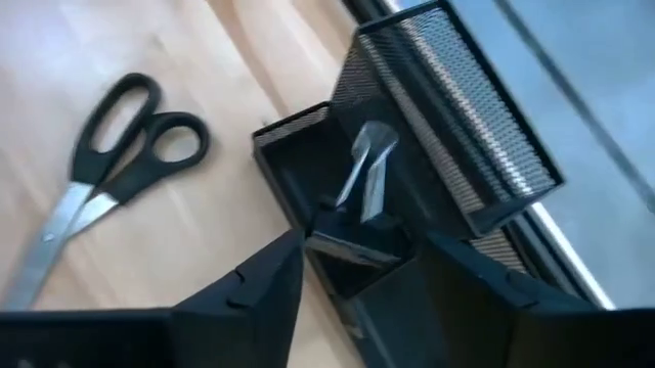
(1) How much further along its pointing direction must the tool tip go to reach the level of the scissors at pixel column 78, row 211?
a. 146 millimeters b. 77 millimeters
Solution: b
(2) left or right of the jaws: the scissors at pixel column 78, row 211
a. left b. right
Solution: a
